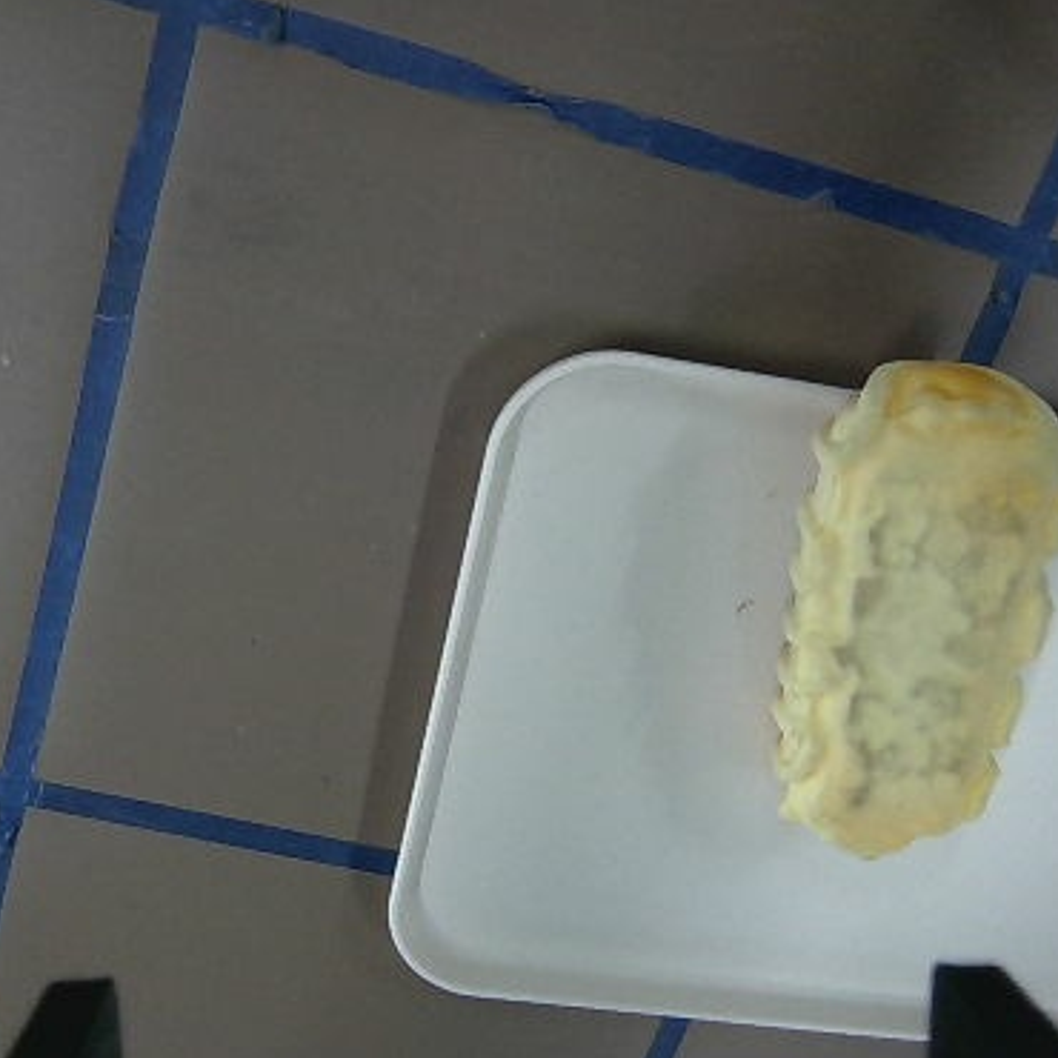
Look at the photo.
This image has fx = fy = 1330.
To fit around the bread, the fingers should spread 6.7 cm.
